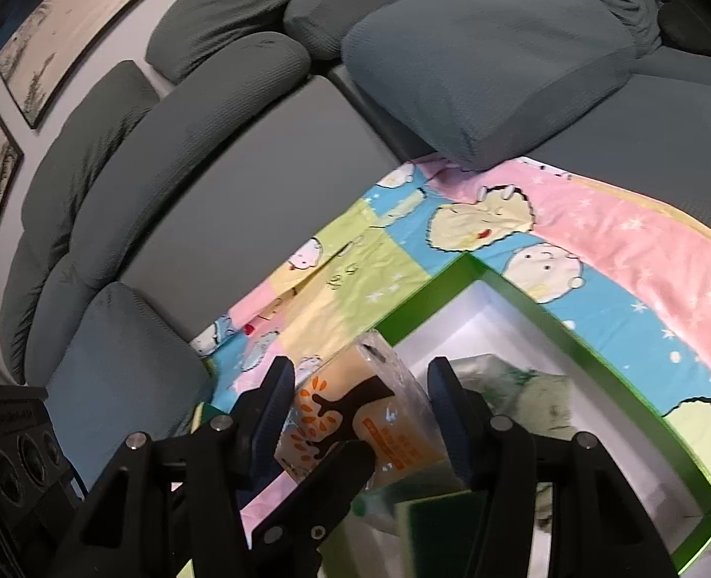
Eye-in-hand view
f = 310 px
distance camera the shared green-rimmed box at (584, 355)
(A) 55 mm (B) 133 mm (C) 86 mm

(B)

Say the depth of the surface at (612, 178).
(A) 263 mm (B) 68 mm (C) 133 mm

(A)

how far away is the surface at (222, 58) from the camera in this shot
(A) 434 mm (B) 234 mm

(A)

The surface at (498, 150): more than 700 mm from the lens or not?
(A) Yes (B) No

(B)

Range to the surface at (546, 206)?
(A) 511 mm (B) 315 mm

(B)

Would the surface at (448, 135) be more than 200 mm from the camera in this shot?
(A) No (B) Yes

(B)

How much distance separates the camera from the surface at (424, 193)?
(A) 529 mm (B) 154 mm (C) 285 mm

(A)

